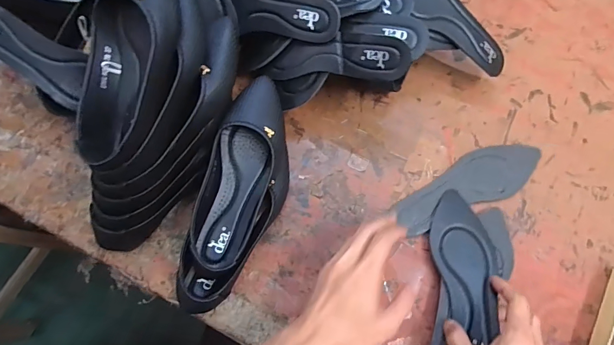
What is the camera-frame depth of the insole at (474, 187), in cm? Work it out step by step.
Edges: (396, 214), (540, 153)
Real size across the view ≈ 21.7 cm
Apparent size = √((540 - 396)² + (214 - 153)²) = 156 px
Focal length ≈ 370 px
Distance = focal length · real size / apparent size = 370 · 21.7 / 156 = 51.5 cm
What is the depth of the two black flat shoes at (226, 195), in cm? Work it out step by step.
Edges: (268, 78), (196, 313)
Real size across the view ≈ 30.1 cm
Apparent size = √((268 - 196)² + (313 - 78)²) = 246 px
Distance = focal length · real size / apparent size = 370 · 30.1 / 246 = 45.3 cm
